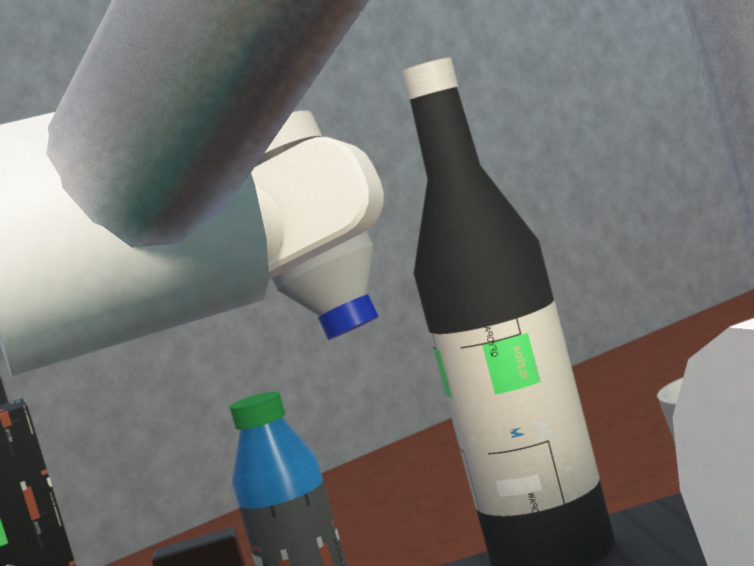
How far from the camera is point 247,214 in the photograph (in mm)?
385

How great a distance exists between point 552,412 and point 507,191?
332.7cm

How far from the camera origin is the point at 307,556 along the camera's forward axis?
671 mm

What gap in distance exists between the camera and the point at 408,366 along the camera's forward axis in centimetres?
371.6

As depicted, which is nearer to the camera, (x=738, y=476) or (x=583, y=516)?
(x=738, y=476)

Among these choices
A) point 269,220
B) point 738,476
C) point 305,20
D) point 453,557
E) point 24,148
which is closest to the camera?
point 738,476

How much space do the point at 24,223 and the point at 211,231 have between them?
0.191 feet

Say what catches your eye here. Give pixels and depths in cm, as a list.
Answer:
- bottle (500, 350): 66.0 cm

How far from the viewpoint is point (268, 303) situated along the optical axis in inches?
136.67

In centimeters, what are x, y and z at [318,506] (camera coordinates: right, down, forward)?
(-3.4, 12.8, 67.7)

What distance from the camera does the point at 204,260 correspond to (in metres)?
0.384

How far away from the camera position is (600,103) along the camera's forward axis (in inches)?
165.16

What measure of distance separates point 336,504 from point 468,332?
8.427 feet

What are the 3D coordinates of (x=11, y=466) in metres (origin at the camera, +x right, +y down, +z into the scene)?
(-0.198, 0.100, 0.640)

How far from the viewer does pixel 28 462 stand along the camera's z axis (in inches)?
25.31

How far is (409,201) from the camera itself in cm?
374.9

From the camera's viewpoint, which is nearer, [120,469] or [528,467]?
[528,467]

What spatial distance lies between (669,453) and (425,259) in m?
2.303
